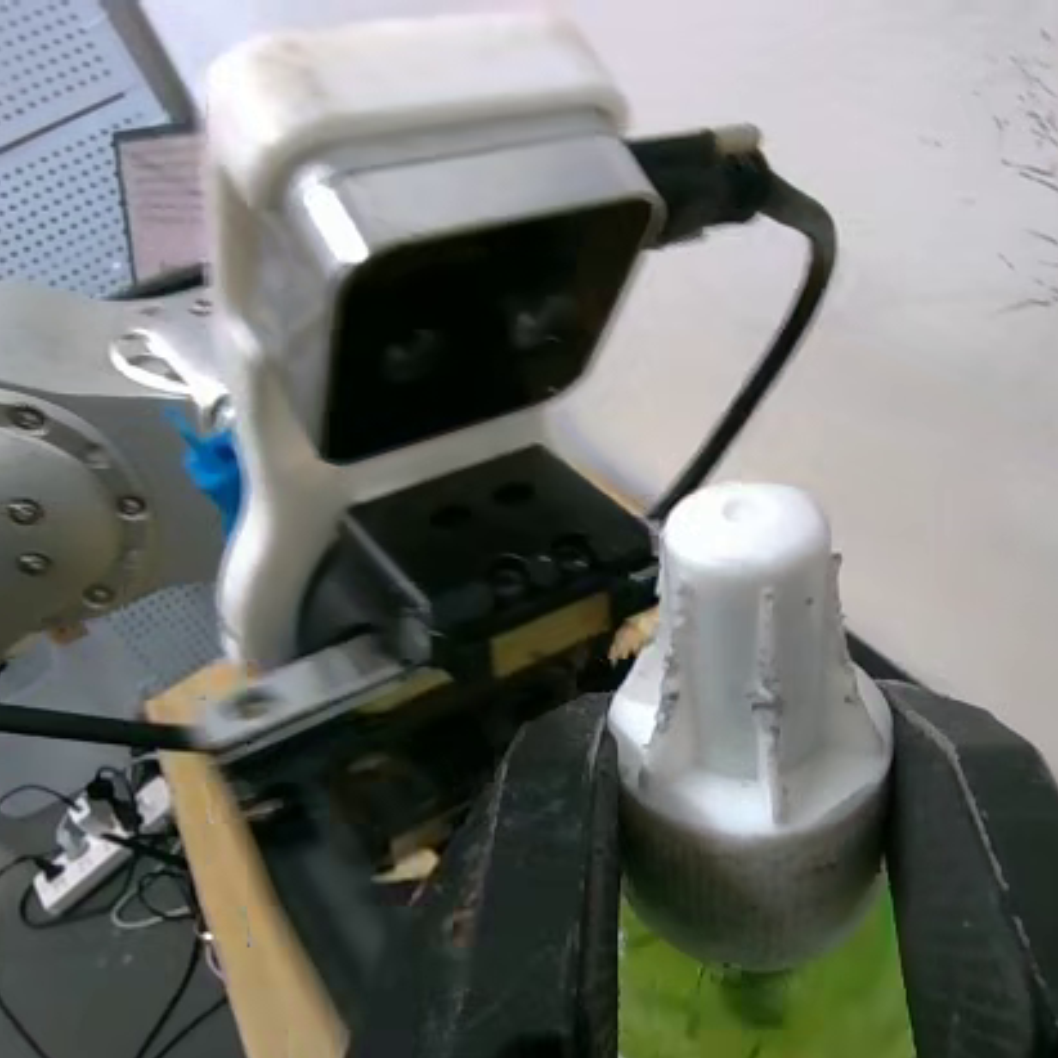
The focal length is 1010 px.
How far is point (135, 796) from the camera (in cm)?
124.8
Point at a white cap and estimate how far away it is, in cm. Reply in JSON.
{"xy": [747, 722], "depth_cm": 8.2}
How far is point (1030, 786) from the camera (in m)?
0.075
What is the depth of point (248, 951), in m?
0.429
